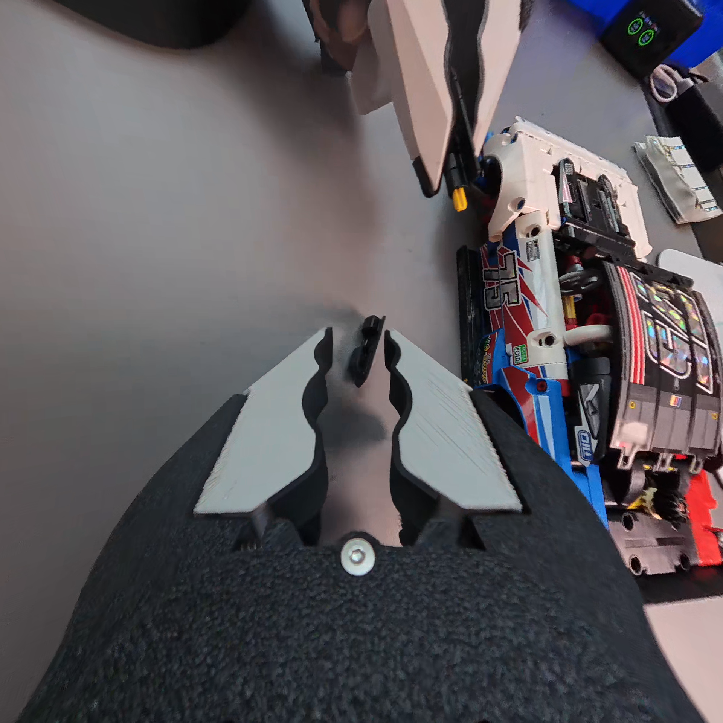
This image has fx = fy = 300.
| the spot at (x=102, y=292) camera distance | 131 mm. |
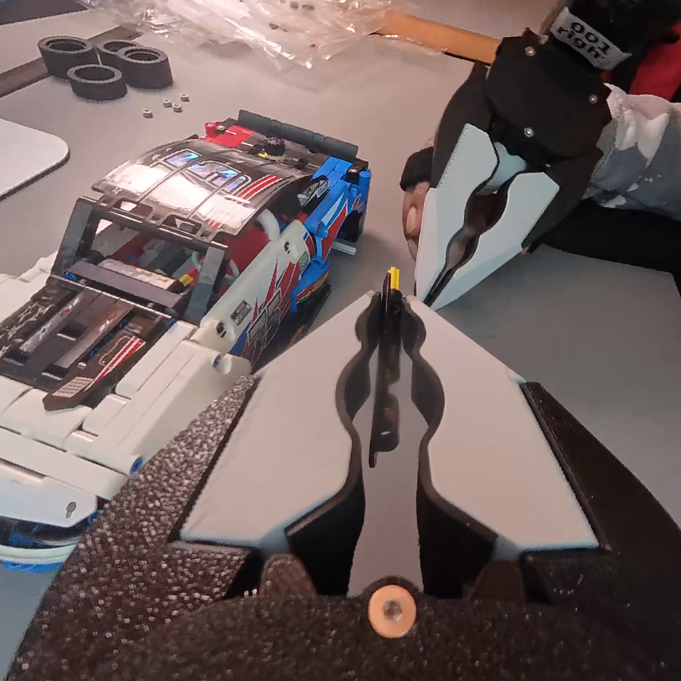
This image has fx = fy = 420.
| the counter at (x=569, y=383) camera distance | 237 mm. |
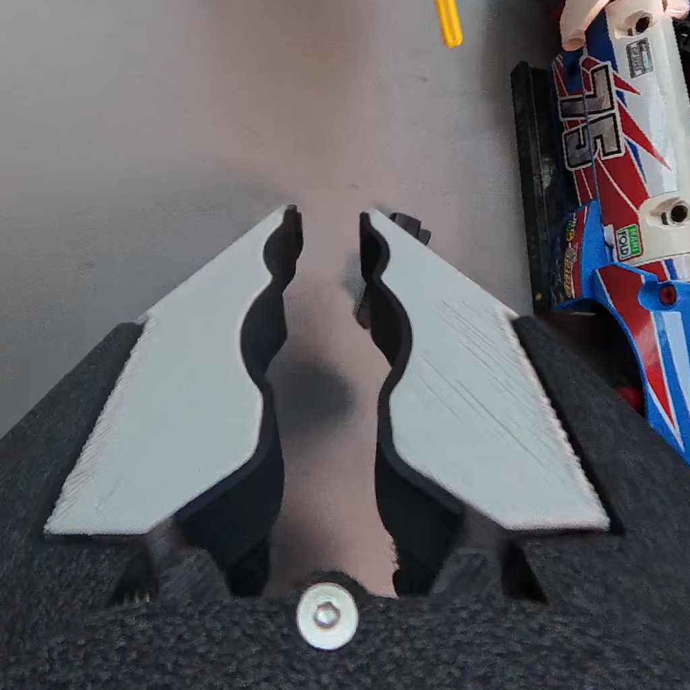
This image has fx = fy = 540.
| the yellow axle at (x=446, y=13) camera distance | 118 mm. |
